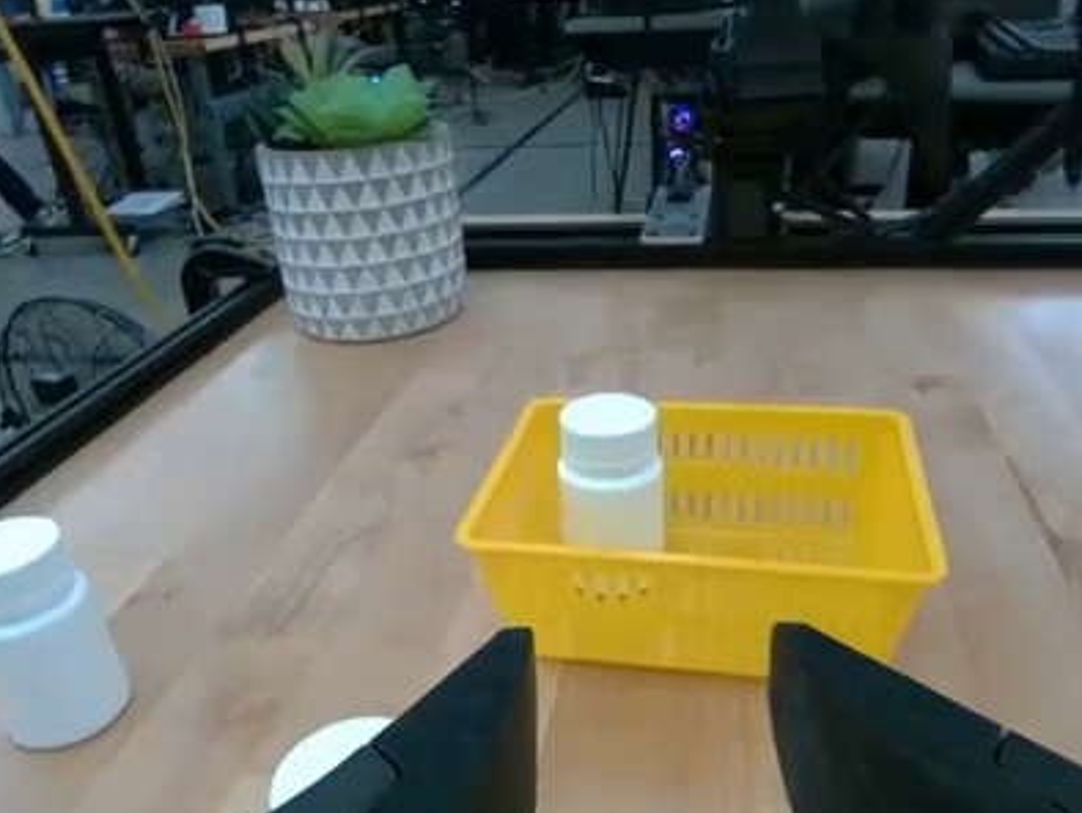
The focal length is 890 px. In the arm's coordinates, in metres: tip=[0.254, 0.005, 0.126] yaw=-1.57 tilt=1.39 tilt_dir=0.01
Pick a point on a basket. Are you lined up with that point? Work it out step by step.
Basket: at (806, 539)
Spot straight below the gripper: below the image
Offset right in the image ≈ 0.083 m
Offset up in the image ≈ 0.227 m
Image right, in the arm's axes = (cos(yaw), sin(yaw)) = (cos(-1.57), sin(-1.57)) = (0.001, -1.000)
Image up, in the arm's axes = (-sin(yaw), cos(yaw)) = (1.000, 0.001)
Move = offset right × image right + offset up × image up = 0.083 × (0.001, -1.000) + 0.227 × (1.000, 0.001) = (0.227, -0.083) m
Goal = tip + move = (0.254, 0.005) + (0.227, -0.083) = (0.481, -0.078) m
Distance to move = √(0.227² + (-0.083)²) = 0.242 m
Lined up (within 0.02 m)? 0.242 ≥ 0.02, so no
